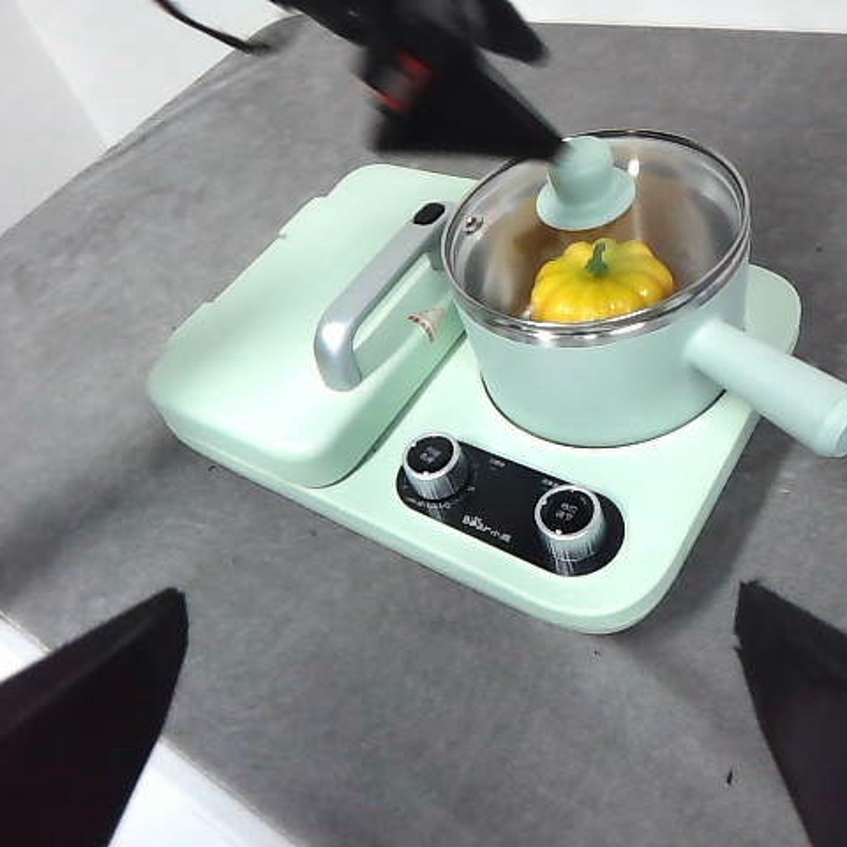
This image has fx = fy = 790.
Input: How should the TCP move vertically in its camera image, up or down, to point straight at the mint-green knob at column 590, row 193?
Output: up
Input: Tell me which way, left or right, the TCP should go for the glossy yellow ribbed pumpkin.
Output: right
Input: Give me the depth of the mint-green knob at column 590, row 193.
Output: 0.38 m
Input: In your own frame, how far and which ways do you need to move to touch the long side handle at column 420, row 233?
Output: left 0.02 m, then up 0.00 m, then forward 0.38 m
Input: If you want to line up with the mint-green knob at column 590, row 193, is it a left or a right move?
Output: right
